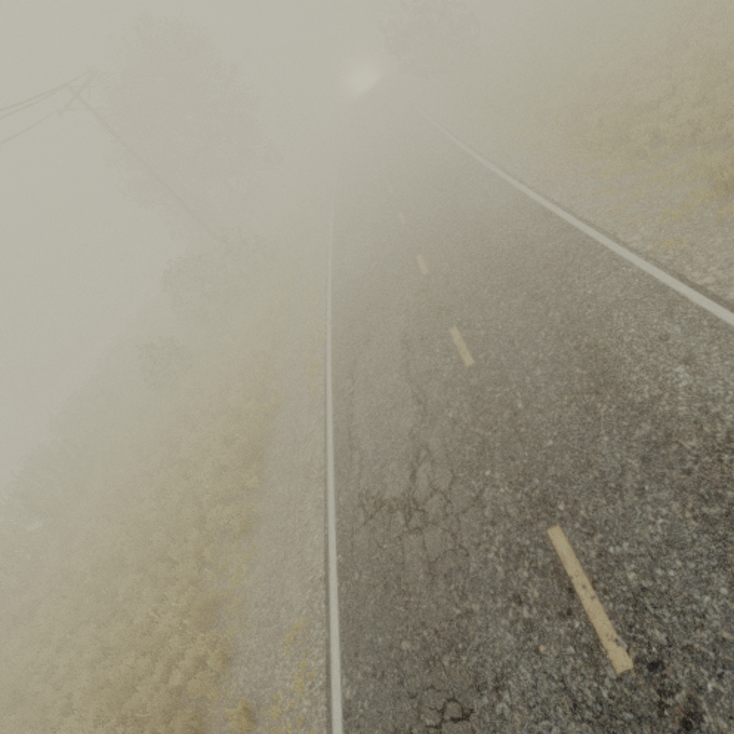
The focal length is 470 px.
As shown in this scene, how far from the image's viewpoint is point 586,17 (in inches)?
982

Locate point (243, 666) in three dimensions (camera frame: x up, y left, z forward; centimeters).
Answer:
(-510, 210, 785)

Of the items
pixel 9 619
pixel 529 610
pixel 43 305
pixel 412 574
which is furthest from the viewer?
pixel 43 305

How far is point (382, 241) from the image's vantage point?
1818 centimetres

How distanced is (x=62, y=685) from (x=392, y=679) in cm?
927

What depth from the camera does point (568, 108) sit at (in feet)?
53.5

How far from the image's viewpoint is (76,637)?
37.2ft

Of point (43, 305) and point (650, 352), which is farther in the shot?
point (43, 305)

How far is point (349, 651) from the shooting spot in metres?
6.68

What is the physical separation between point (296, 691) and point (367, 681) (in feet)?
4.76

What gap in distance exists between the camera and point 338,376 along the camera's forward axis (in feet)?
42.1

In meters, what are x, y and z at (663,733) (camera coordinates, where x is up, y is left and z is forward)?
(-3.29, -2.66, 4.14)

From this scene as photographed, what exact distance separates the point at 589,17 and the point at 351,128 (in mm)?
29256

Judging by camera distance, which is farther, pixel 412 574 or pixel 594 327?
pixel 594 327

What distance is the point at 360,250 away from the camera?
19.1 metres

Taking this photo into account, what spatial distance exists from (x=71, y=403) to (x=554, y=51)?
1228 inches

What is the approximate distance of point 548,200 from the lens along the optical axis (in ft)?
42.6

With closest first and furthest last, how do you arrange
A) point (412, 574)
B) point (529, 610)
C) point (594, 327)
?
point (529, 610) → point (412, 574) → point (594, 327)

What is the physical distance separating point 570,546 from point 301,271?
63.9 ft

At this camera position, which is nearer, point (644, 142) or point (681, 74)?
point (644, 142)

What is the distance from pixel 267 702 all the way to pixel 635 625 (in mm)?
5461

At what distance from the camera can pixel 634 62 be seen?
16.5m

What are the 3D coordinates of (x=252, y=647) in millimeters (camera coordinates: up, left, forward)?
(-4876, 1992, 8037)
